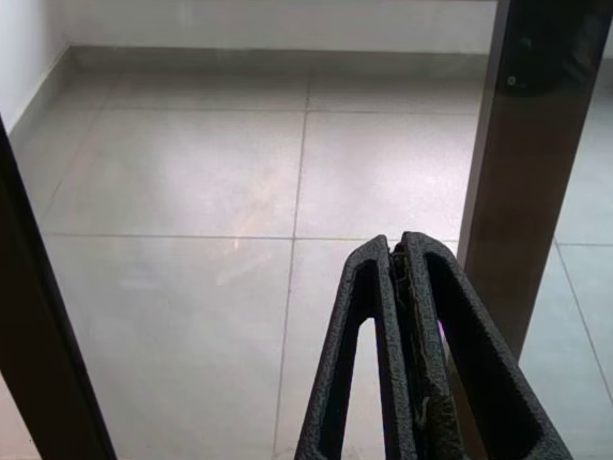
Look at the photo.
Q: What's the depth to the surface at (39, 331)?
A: Depth: 0.73 metres.
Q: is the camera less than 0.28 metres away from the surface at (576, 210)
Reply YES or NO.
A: NO
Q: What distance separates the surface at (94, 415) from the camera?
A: Roughly 0.82 metres.
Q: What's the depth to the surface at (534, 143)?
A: That's 0.60 metres.
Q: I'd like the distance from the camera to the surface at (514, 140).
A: Somewhere near 0.59 metres.
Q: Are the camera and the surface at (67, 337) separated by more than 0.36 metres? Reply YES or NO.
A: YES
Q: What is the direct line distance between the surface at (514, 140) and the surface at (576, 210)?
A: Looks like 0.11 metres.
